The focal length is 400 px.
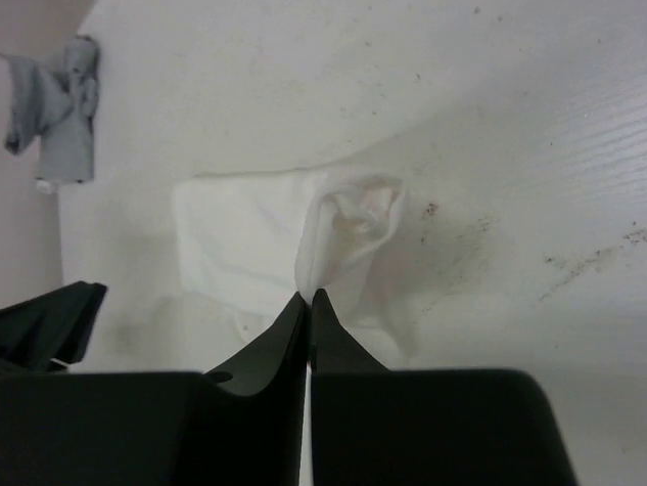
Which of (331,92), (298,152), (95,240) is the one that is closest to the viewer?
(331,92)

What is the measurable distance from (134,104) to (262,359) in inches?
20.31

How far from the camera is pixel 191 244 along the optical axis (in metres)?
0.389

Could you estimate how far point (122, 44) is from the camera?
0.529 m

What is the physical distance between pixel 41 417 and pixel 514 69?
0.758ft

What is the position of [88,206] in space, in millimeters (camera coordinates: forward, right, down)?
(622, -366, -57)

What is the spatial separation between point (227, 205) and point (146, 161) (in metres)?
0.195

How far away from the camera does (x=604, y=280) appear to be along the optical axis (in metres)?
0.176

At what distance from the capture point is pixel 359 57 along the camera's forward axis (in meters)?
0.267

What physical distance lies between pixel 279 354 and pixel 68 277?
746mm

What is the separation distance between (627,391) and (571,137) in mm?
115

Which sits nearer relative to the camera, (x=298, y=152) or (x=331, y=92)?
(x=331, y=92)

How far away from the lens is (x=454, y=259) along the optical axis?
224mm

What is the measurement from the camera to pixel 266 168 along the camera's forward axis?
1.089ft

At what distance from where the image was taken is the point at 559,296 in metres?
0.189

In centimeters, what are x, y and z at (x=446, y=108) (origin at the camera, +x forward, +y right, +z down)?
(22.6, 6.9, -7.5)

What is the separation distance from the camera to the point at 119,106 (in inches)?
21.13

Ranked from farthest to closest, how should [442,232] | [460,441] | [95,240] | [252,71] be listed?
[95,240], [252,71], [442,232], [460,441]

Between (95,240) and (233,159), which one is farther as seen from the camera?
(95,240)

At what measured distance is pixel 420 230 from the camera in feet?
0.780

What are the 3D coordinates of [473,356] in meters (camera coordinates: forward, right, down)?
(0.216, 0.081, 0.062)

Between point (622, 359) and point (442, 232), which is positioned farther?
point (442, 232)

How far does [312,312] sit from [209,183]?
277mm
